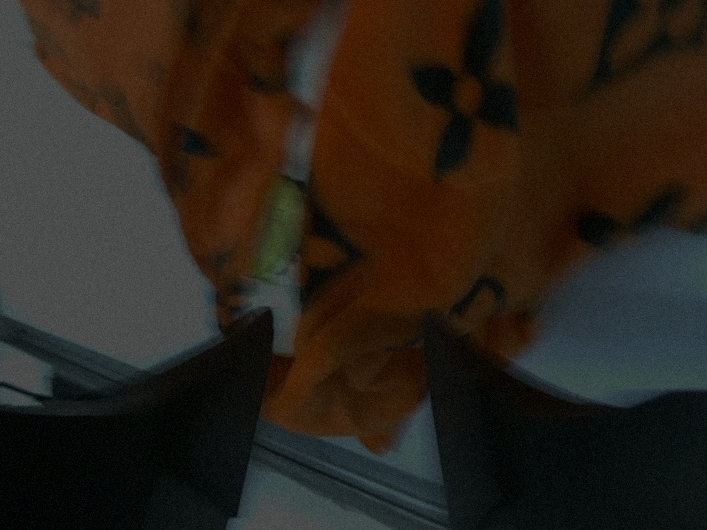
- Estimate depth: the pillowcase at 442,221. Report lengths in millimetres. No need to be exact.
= 153
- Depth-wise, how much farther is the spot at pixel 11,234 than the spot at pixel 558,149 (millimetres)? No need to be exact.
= 476
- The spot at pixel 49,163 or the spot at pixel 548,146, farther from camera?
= spot at pixel 49,163
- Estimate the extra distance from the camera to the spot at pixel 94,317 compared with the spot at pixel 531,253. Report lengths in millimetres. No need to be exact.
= 358
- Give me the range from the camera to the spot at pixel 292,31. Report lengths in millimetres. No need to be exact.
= 201
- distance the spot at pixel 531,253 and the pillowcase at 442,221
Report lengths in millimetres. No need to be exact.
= 60
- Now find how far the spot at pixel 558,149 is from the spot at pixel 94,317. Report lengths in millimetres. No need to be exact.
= 573
